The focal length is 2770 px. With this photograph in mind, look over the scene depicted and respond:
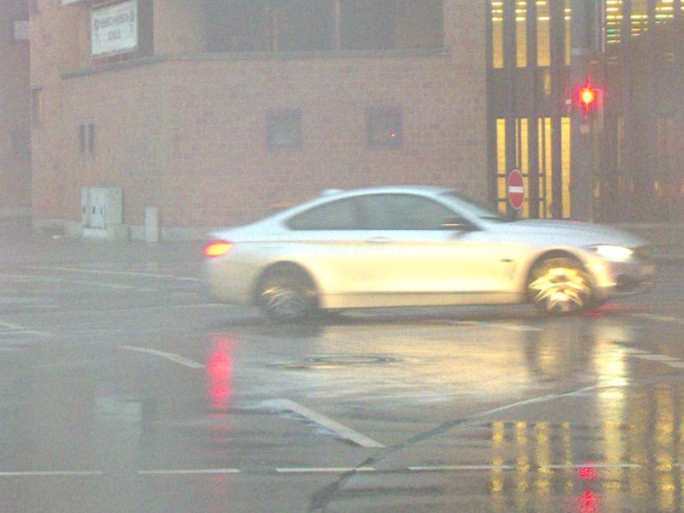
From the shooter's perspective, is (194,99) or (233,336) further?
(194,99)

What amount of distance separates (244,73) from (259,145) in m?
1.76

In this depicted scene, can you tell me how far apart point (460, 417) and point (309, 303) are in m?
1.95

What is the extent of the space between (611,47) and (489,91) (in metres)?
8.34

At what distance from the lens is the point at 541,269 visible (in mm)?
27930

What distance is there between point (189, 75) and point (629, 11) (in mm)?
12742

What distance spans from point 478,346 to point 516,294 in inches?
25.8

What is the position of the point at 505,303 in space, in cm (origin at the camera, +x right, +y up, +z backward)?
(164, -47, -2800)

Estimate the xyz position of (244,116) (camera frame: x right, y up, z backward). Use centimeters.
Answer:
(-234, 336, -6662)

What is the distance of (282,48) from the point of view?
78079 mm

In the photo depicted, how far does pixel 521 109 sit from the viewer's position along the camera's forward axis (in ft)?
221

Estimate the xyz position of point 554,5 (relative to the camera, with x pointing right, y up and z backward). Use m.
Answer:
(5.10, 6.00, -66.85)

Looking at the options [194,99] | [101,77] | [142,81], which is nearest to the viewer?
[194,99]

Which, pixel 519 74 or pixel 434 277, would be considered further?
pixel 519 74

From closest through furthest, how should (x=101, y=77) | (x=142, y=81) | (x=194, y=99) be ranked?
(x=194, y=99) → (x=142, y=81) → (x=101, y=77)

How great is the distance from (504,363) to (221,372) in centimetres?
303

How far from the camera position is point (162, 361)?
94.2 ft

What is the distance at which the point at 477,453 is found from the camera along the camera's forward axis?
1103 inches

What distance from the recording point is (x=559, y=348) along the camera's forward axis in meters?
27.8

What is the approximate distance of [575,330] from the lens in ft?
90.8

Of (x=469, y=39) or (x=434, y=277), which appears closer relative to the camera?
(x=434, y=277)

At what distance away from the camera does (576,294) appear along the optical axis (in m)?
27.8

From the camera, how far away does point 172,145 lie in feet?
224
